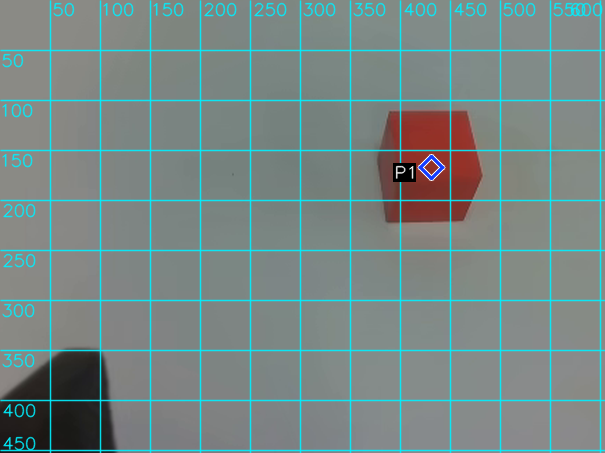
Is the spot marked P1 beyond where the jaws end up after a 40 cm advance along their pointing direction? no
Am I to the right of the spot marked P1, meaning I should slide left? no
